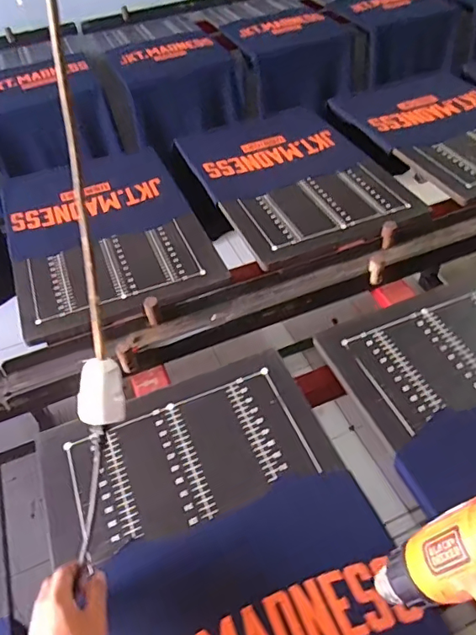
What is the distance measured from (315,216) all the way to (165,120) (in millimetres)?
1083

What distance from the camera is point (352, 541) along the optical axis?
2.051 ft

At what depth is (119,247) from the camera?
109.1 centimetres

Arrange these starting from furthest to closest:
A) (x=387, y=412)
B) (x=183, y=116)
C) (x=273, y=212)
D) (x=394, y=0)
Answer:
(x=394, y=0) → (x=183, y=116) → (x=273, y=212) → (x=387, y=412)

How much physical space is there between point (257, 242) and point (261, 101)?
1.14 m

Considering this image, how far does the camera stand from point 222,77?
1.95 metres

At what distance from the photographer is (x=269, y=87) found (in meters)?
1.95

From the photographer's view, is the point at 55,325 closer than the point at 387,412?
No

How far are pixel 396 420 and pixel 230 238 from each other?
542mm

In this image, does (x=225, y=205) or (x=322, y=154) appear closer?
(x=225, y=205)

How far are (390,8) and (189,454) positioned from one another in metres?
2.31

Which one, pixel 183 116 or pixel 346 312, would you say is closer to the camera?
pixel 346 312

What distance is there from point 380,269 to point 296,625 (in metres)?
0.59

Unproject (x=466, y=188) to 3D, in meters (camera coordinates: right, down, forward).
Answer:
(0.536, -0.303, 1.173)

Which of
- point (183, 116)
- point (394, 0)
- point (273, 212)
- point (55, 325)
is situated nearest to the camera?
point (55, 325)

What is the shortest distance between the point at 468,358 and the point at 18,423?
2.568 feet

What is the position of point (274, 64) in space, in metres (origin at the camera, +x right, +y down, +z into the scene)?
(0.142, -0.981, 1.940)

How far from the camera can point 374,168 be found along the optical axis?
4.128 ft

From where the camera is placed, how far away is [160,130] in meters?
1.95

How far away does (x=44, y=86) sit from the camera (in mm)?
1882

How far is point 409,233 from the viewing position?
1.05 m

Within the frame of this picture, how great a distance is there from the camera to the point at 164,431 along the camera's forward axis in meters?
0.76

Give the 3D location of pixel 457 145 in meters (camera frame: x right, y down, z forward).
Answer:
(0.576, -0.452, 1.313)
